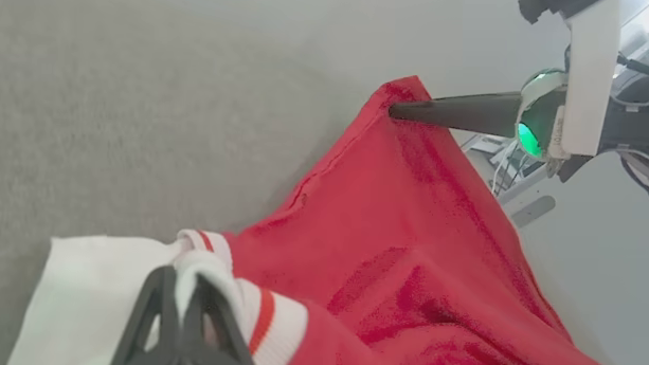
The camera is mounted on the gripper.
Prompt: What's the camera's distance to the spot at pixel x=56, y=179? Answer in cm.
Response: ~17.0 cm

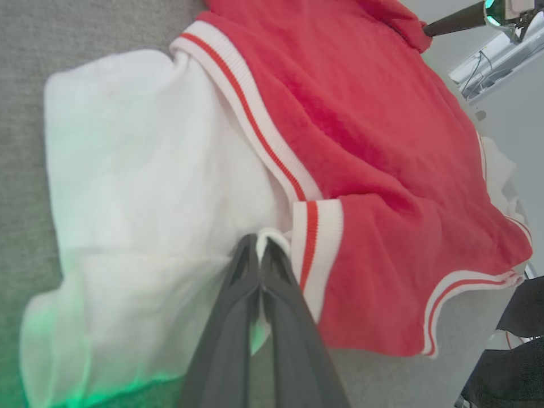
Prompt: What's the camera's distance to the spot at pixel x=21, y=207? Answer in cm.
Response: ~7.4 cm

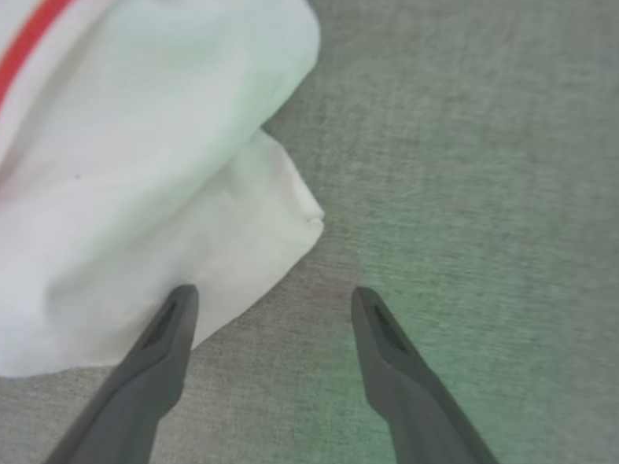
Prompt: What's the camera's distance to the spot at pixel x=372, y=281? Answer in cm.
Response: ~11.0 cm

